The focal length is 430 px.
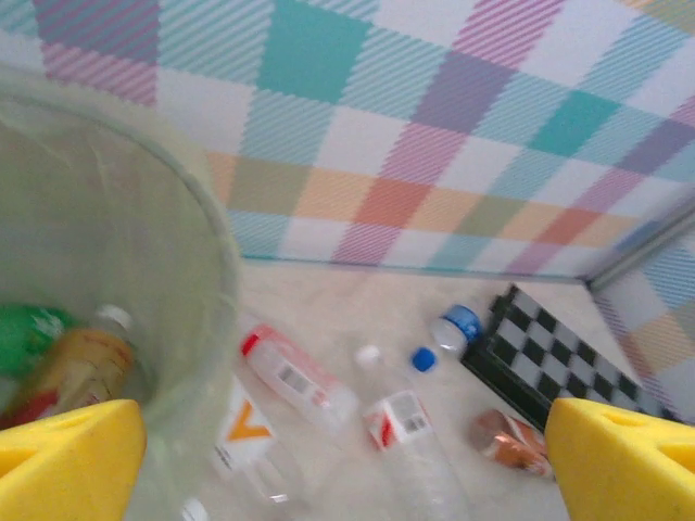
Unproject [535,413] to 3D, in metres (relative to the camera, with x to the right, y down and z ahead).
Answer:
(0.274, 0.213, 0.597)

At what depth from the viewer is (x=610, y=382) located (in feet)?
2.174

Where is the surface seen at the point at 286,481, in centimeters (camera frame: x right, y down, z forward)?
(-5.3, 20.9, 40.4)

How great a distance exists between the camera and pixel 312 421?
0.469 m

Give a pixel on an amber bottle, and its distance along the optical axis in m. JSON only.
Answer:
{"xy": [75, 364], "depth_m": 0.327}

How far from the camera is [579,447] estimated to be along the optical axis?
0.082 meters

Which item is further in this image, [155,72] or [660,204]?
[660,204]

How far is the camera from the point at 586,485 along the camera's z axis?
8.0 centimetres

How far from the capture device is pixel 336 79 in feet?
1.382

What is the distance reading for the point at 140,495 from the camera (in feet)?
0.543

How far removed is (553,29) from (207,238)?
395mm

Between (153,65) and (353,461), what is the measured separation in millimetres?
457

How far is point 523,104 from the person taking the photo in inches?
19.39

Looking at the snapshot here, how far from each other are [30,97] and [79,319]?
22.6cm

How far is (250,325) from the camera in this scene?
19.72 inches

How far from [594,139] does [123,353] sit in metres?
0.611

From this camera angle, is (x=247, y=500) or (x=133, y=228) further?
(x=247, y=500)
